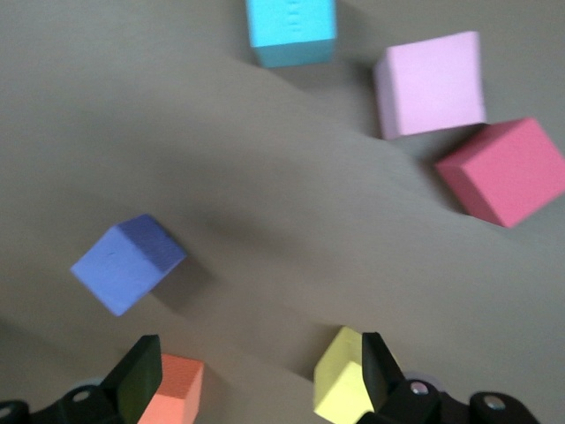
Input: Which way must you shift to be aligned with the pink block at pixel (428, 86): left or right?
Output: Right for the pink block at pixel (428, 86).
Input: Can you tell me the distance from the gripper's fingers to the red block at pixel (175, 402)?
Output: It's 196 mm.
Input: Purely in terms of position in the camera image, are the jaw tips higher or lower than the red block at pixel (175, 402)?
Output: In the camera image, the jaw tips appear higher than the red block at pixel (175, 402).
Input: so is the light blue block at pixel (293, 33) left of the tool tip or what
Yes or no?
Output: No
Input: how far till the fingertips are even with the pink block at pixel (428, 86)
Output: 96 mm from the fingertips.
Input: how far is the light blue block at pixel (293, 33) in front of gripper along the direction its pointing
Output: 100 mm or so.
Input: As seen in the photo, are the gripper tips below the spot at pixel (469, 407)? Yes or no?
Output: No.
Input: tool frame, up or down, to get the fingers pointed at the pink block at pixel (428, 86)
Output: You'd move up.
